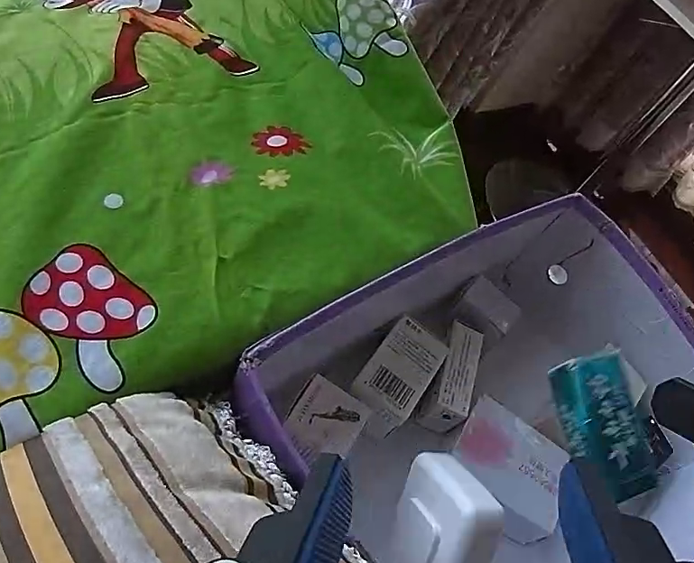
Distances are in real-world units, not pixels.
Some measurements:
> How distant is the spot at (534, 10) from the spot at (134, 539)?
127.0 centimeters
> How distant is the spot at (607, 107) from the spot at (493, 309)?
135.8 centimeters
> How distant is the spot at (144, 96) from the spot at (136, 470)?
23.3 centimeters
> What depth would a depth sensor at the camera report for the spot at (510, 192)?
139.4 centimeters
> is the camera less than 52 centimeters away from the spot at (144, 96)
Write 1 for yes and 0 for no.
1
